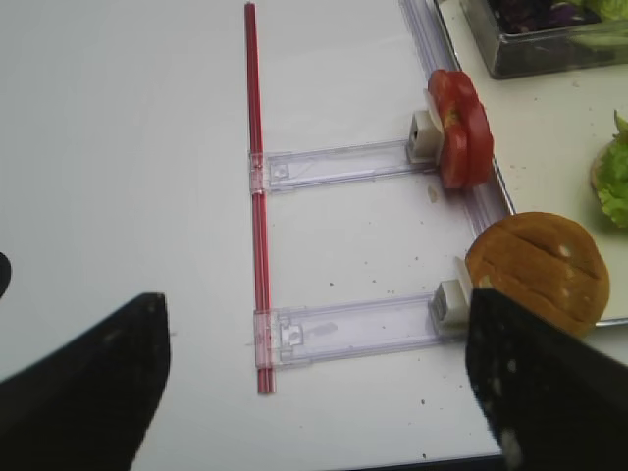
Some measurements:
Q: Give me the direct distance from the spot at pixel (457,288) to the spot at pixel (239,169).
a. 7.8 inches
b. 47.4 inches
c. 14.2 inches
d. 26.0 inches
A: a
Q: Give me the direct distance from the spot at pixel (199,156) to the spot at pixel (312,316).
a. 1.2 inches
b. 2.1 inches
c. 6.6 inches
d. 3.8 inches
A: c
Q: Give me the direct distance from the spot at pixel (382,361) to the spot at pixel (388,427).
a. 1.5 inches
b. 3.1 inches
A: a
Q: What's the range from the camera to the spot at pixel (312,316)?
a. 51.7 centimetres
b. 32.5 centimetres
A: b
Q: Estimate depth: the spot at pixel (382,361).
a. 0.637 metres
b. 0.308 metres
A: b
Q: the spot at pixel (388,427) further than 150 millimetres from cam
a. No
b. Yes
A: b
